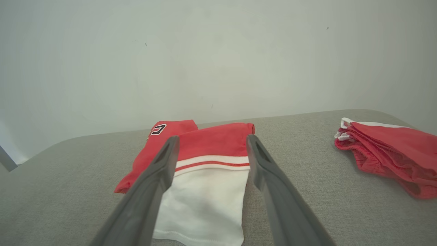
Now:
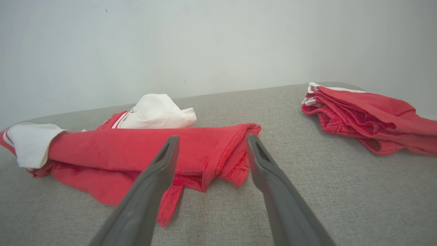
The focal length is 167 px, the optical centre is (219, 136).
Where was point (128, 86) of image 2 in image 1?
[162, 111]
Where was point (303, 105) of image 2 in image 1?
[336, 139]
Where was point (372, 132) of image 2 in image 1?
[411, 176]
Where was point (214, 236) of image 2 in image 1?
out of view
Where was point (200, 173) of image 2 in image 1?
moved
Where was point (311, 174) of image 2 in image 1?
[349, 217]
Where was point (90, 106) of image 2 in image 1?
[127, 128]
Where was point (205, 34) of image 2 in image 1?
[233, 65]
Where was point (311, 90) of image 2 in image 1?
[344, 125]
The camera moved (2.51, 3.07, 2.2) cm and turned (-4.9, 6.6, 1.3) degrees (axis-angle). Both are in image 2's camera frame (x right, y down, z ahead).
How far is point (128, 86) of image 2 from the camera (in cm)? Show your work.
Match in image 1: (162, 111)
Lens distortion: small
With the camera's turn undone = (162, 111) rotated by (4.9, -6.6, -1.3) degrees = (138, 96)
Disparity in x = 138 - 128 = 10 px
Pixels from centre = 138 - 219 = -81 px
Depth = (focal length * move right - pixels from centre * move ahead) / disparity = (167 * 2.51 - (-81) * 2.2) / 10 = (419.17 - (-178.2)) / 10 = 597.37 / 10 = 59.7 cm
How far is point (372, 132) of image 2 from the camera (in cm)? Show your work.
Match in image 1: (411, 176)
Lens distortion: too large to triangulate
Estimated depth: about 19.8 cm
